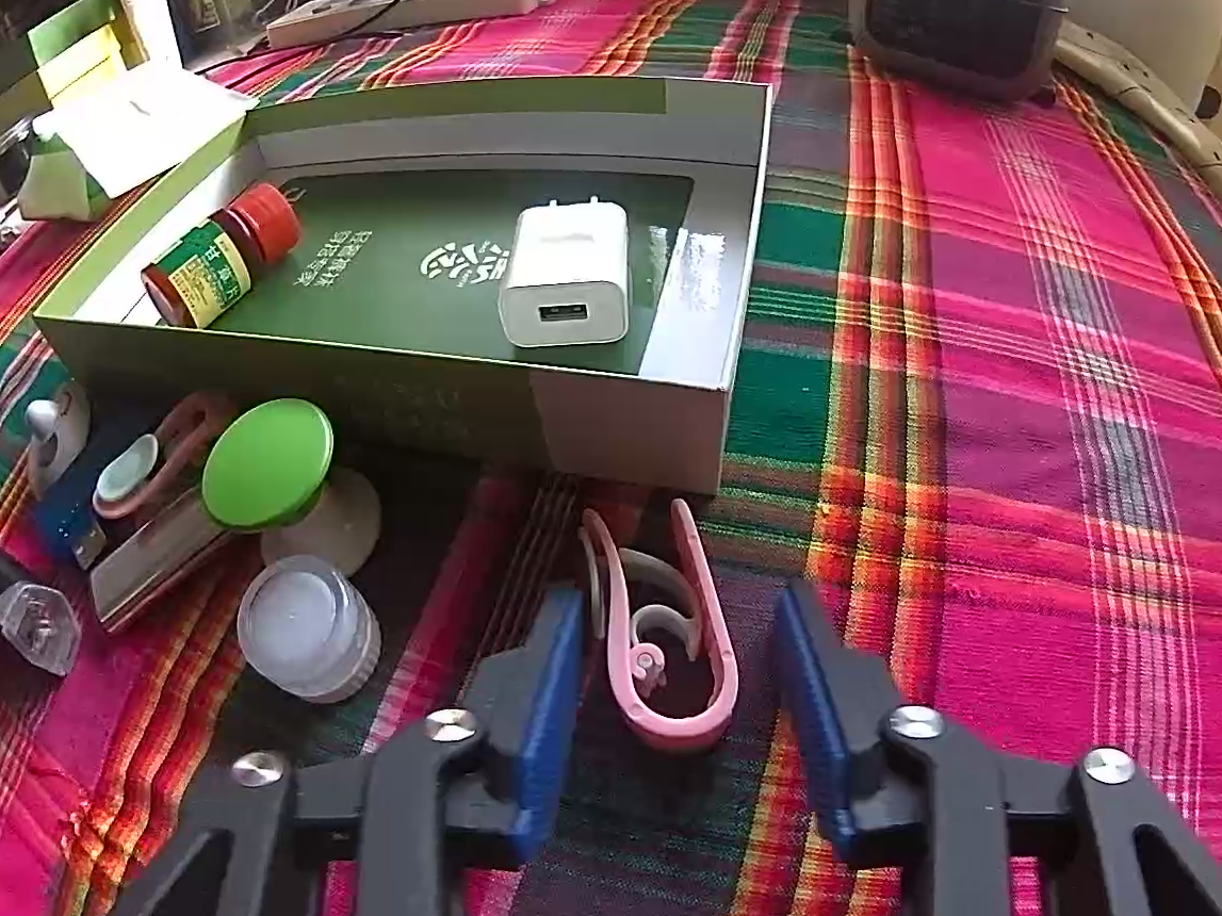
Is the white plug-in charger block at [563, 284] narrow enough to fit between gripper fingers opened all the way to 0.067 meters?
Yes.

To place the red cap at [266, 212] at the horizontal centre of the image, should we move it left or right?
Right.

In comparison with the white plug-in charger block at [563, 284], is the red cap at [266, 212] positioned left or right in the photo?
Left.

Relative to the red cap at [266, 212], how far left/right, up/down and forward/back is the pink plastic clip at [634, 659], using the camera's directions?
Right by 0.132 meters, then down by 0.115 meters, then back by 0.075 meters.

